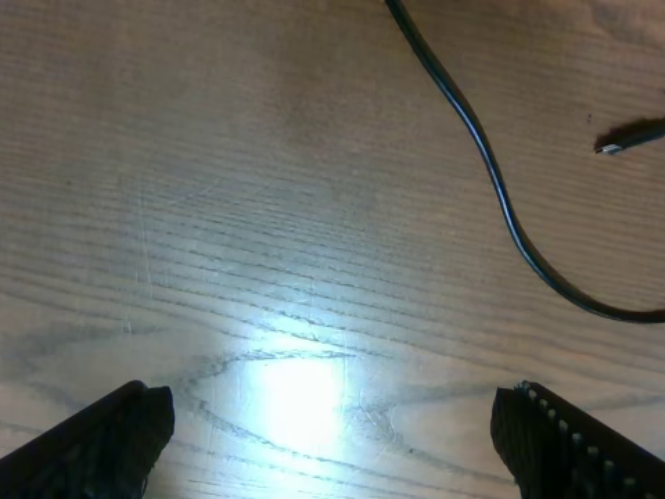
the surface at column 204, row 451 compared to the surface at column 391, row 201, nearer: The surface at column 391, row 201.
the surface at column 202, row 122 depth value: 208 millimeters.
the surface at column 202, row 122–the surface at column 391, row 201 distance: 97 millimeters.
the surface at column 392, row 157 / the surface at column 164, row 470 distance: 224 millimeters.
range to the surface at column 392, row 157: 217 millimeters.
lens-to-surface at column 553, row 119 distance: 216 millimeters.
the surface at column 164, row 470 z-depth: 266 millimeters.
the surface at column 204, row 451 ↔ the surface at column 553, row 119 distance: 261 millimeters.
